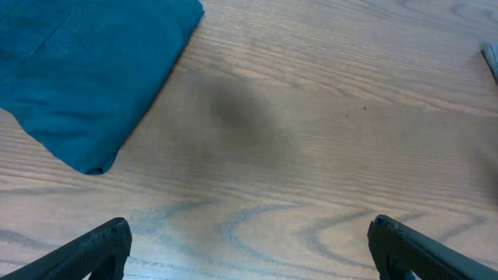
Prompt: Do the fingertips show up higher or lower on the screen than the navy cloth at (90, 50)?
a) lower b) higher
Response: a

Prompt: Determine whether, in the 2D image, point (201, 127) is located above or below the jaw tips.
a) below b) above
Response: b

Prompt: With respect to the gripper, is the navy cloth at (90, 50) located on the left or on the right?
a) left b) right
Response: a

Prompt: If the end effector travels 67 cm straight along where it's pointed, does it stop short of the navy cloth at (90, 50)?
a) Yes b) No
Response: b

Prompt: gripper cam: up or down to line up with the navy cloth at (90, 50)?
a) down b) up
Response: b

